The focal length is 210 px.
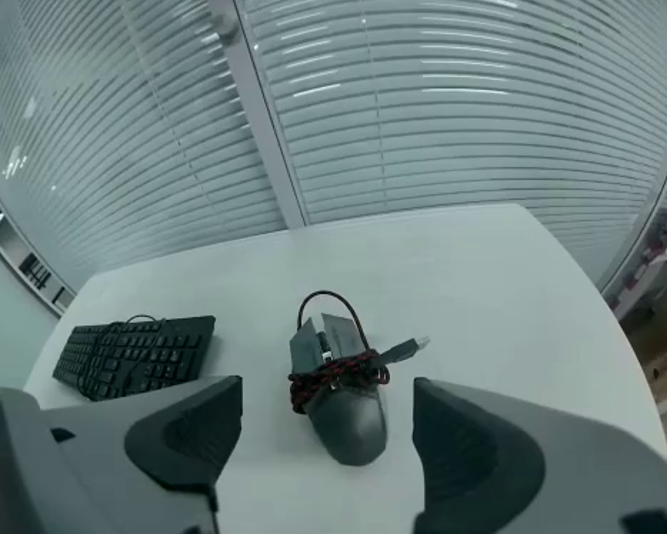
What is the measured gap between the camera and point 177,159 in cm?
43.1

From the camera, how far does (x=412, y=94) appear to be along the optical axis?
374mm

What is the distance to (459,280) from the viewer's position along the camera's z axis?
0.338m

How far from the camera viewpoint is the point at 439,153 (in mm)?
456

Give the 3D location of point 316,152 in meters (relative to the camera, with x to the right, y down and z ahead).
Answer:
(-0.037, -0.262, 0.457)

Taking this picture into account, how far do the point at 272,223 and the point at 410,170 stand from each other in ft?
1.241

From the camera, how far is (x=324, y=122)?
1.361ft

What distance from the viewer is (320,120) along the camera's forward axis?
412mm

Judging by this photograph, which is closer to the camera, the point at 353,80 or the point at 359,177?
the point at 353,80

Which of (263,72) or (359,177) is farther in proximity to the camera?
(359,177)

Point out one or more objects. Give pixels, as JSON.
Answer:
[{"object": "dark mouse", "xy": [343, 403]}, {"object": "black keyboard", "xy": [139, 351]}]

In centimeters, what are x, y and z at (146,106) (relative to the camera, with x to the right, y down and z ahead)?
(-43.7, -38.6, 33.5)

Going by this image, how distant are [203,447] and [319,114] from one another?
1.720ft

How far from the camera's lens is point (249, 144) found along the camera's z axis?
0.432m

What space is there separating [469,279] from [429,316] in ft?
0.360

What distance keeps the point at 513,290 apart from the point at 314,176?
0.470 metres

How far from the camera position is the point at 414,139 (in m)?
0.437
